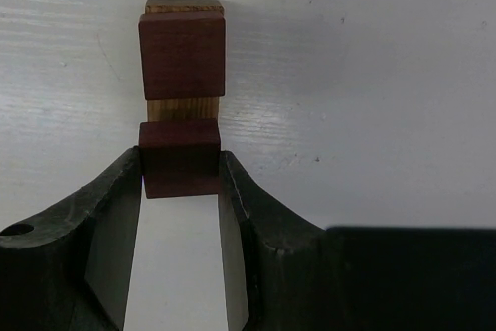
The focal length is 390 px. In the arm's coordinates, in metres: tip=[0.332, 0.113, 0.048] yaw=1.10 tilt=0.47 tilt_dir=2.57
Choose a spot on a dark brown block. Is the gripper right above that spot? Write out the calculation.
Dark brown block: at (180, 160)
Spot straight below the gripper: (179, 159)
Error right in the image ≈ 0.000 m
Error up in the image ≈ 0.002 m
Image right, in the arm's axes = (cos(yaw), sin(yaw)) = (cos(1.10), sin(1.10)) = (0.454, 0.891)
Image up, in the arm's axes = (-sin(yaw), cos(yaw)) = (-0.891, 0.454)
Move = error right · image right + error up · image up = 0.000 · (0.454, 0.891) + 0.002 · (-0.891, 0.454) = (-0.002, 0.001) m
New position = tip + move = (0.332, 0.113) + (-0.002, 0.001) = (0.330, 0.114) m
Distance to move = √((-0.002)² + 0.001²) = 0.002 m
Lined up (within 0.02 m)? 0.002 < 0.02, so yes
